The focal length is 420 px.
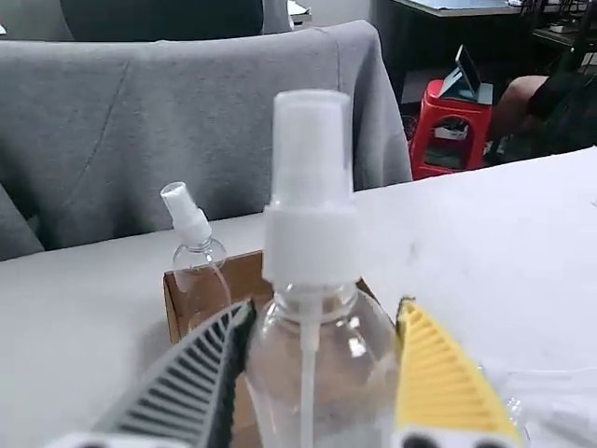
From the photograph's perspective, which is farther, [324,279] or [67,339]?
[67,339]

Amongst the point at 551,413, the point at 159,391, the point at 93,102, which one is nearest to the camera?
the point at 159,391

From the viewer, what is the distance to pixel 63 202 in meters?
0.443

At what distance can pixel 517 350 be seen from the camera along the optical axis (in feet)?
1.137

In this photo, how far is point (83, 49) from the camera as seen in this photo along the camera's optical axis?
366 millimetres

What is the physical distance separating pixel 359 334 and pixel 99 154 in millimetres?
387

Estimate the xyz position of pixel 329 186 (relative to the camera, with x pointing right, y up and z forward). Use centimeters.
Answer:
(0.7, 0.9, 9.1)

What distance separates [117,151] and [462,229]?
370mm

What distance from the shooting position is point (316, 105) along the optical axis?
0.291 feet

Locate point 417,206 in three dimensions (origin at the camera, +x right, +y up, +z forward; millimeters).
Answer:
(139, 22, 496)

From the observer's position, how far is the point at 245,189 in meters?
0.486

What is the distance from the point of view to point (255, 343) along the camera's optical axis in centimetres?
11.0

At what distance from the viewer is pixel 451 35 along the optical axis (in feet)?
4.863

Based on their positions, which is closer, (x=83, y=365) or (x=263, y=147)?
(x=83, y=365)

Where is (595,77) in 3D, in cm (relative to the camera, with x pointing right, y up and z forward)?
(71.3, 35.5, 101.1)

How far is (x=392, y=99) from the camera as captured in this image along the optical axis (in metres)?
0.517

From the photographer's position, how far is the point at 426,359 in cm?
9.1

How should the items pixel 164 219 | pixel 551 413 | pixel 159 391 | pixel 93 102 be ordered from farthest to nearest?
pixel 164 219
pixel 93 102
pixel 551 413
pixel 159 391

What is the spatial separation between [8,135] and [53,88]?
0.067m

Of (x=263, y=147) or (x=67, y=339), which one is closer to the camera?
(x=67, y=339)

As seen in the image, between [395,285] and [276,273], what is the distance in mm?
322

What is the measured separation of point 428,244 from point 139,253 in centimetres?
30.3

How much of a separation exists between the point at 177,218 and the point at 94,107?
0.612 feet
